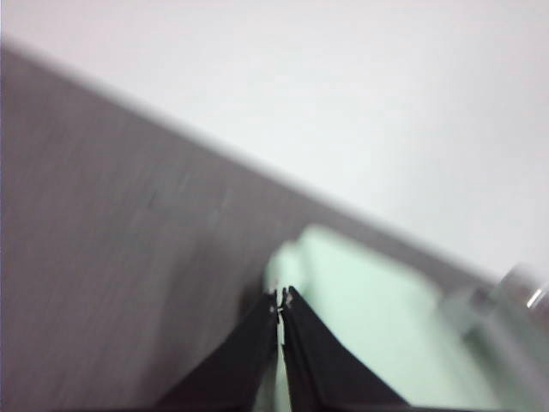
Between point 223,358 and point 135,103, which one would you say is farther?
point 135,103

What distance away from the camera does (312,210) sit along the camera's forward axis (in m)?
0.708

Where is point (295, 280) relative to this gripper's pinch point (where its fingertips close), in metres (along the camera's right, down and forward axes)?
(0.011, 0.028, 0.183)

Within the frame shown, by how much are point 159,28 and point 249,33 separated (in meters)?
0.143

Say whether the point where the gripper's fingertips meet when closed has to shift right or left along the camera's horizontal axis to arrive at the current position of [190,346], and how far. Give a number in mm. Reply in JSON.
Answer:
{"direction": "left", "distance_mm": 71}

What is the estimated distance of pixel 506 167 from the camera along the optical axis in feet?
2.666

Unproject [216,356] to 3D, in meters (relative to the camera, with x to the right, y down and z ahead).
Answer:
(-0.013, 0.031, 0.082)

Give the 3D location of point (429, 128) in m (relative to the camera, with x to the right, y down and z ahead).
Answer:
(0.287, -0.151, 0.756)

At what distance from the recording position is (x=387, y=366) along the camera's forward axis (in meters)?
0.252

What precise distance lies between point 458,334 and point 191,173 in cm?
40.6

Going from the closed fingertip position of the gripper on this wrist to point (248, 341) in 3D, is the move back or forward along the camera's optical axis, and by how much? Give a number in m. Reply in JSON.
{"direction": "back", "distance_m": 0.036}

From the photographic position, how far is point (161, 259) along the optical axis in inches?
14.76

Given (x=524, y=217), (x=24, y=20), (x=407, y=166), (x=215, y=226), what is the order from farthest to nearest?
(x=524, y=217) > (x=407, y=166) > (x=24, y=20) > (x=215, y=226)

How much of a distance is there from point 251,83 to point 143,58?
180mm

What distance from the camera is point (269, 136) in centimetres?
72.3

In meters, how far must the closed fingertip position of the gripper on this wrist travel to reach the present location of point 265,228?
0.425

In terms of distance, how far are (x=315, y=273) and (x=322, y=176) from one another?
0.476m

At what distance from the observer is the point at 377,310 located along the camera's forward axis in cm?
31.1

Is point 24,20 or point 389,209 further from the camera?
point 389,209

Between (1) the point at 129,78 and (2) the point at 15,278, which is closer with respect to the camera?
(2) the point at 15,278

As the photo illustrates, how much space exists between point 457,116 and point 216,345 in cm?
64.9

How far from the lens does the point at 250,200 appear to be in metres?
0.603

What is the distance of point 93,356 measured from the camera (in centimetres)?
25.9

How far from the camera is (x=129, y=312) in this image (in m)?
0.303

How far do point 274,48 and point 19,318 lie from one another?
550 millimetres

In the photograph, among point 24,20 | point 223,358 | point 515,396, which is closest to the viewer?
point 223,358

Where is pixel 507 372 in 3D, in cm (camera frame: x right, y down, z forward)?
(15.9, 11.6, 27.4)
